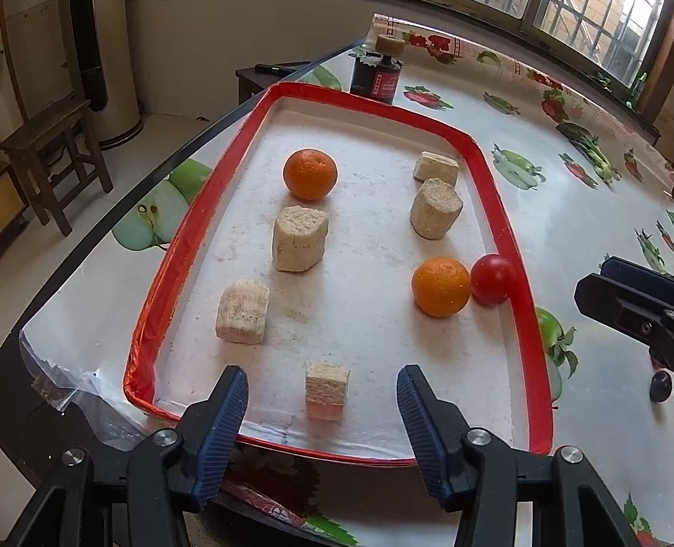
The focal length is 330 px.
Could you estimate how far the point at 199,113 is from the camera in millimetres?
1682

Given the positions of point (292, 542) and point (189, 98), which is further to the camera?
point (189, 98)

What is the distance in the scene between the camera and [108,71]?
117.0 centimetres

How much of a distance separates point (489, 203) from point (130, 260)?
10.59 inches

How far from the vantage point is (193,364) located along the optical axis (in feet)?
0.485

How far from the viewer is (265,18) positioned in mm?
1177

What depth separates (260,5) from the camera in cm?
112.7

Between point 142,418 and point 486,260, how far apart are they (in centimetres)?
21.3

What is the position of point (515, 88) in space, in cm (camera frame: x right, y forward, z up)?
(36.8, 53.3, 38.0)

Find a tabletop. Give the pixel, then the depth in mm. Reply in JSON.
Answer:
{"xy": [581, 234], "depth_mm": 295}

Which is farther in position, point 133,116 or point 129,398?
point 133,116

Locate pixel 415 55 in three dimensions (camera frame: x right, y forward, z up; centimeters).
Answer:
(15.4, 53.0, 42.0)

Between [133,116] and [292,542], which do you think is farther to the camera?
[133,116]

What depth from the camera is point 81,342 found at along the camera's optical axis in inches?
5.13

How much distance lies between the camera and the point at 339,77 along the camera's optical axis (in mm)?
390

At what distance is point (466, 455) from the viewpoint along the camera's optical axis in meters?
0.071

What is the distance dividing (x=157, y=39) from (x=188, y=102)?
462 mm

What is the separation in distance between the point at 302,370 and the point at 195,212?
0.334ft
